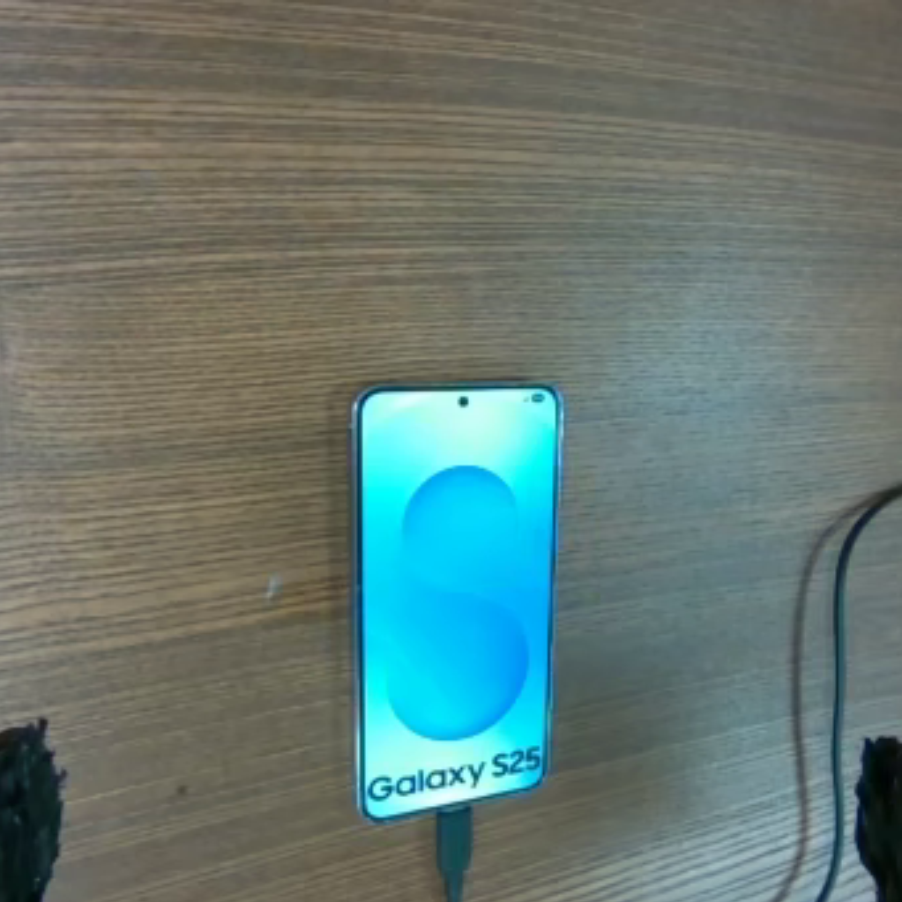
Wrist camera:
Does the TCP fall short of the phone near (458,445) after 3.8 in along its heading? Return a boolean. true
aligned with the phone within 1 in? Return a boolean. false
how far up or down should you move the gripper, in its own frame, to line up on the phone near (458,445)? 1.5 in down
